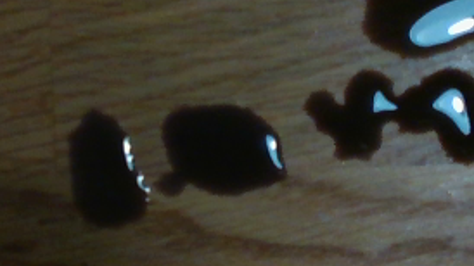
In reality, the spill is 24 mm wide.
